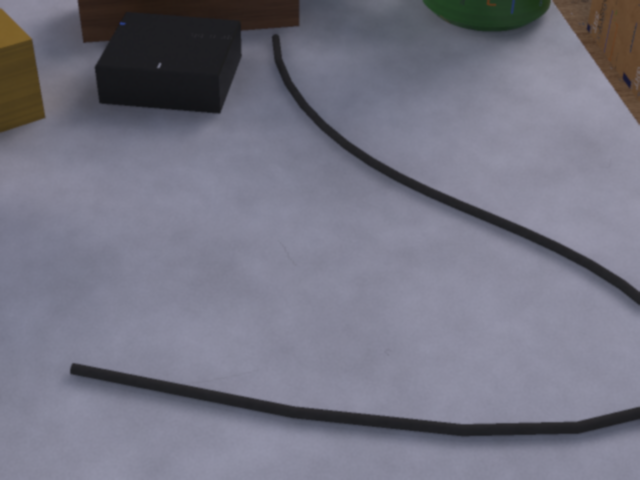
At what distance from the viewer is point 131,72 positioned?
1.698 feet

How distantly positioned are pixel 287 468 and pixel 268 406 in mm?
25

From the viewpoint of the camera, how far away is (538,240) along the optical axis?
45.0cm

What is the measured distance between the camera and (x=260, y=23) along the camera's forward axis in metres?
0.591

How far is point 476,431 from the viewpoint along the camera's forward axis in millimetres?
369

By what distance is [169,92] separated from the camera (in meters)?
0.522

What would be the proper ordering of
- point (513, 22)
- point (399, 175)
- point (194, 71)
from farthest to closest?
point (513, 22)
point (194, 71)
point (399, 175)

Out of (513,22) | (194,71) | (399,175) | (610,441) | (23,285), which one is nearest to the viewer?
(610,441)

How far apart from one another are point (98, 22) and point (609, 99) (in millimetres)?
267

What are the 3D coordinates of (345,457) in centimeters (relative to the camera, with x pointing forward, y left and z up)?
(36.4, -0.9, -7.3)

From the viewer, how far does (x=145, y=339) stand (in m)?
0.406

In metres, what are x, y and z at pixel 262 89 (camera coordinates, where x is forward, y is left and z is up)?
(0.545, 0.029, 0.076)

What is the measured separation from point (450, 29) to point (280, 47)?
0.097m

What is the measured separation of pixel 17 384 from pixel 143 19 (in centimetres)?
23.5

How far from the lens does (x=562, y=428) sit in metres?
0.370

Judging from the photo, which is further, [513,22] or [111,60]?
[513,22]

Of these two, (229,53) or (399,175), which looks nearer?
(399,175)

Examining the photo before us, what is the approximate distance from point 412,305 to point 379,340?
0.024 metres

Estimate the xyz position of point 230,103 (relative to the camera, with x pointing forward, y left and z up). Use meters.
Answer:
(0.534, 0.044, 0.067)

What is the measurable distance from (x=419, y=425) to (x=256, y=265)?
0.347 feet

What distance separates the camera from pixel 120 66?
1.697 ft

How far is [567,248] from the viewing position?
0.444m
